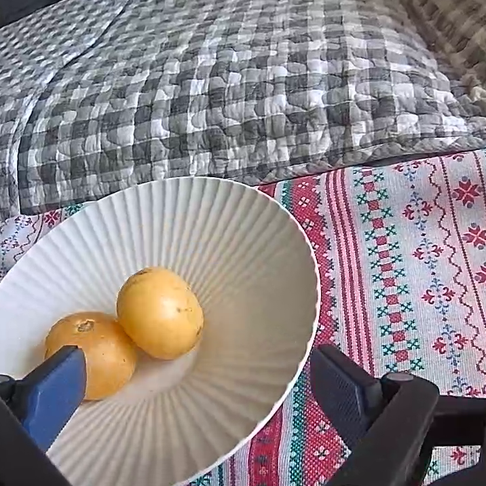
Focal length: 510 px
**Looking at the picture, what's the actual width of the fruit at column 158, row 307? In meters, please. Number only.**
0.040

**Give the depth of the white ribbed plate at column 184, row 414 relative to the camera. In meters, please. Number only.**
0.236

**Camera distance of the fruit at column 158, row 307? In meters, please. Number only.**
0.249

